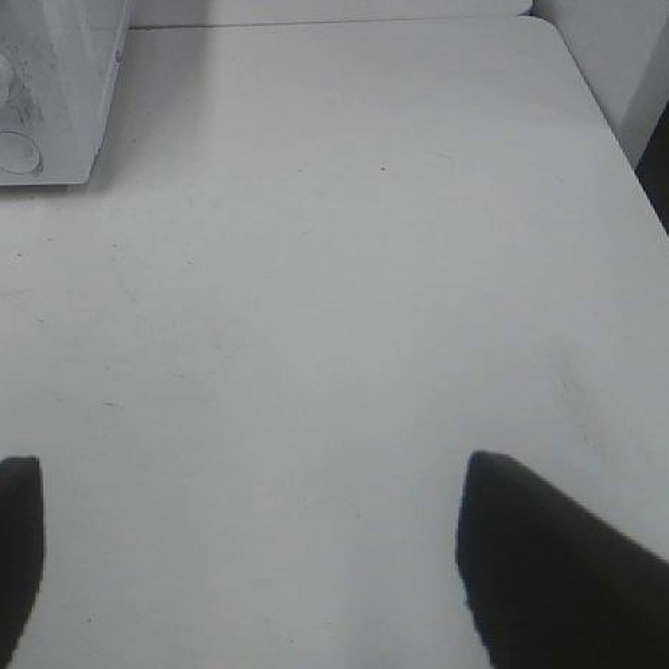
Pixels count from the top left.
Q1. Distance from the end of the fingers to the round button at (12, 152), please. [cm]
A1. 43.8

